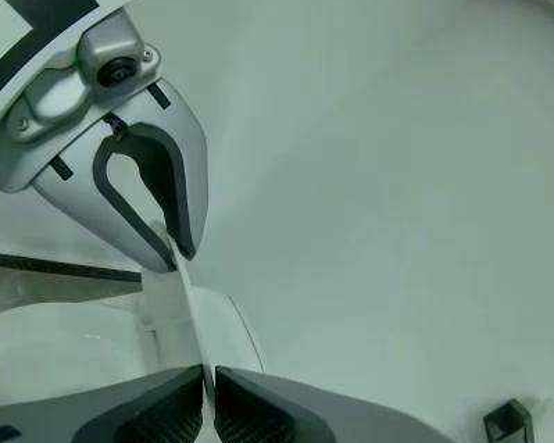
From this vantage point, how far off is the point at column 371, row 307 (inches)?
22.0 in
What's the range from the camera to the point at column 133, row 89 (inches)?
3.3 in
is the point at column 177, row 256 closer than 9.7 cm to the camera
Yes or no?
no
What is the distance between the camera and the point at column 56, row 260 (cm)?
51.9 cm
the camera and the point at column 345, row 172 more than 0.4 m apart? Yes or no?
yes
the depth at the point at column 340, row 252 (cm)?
65.1 cm
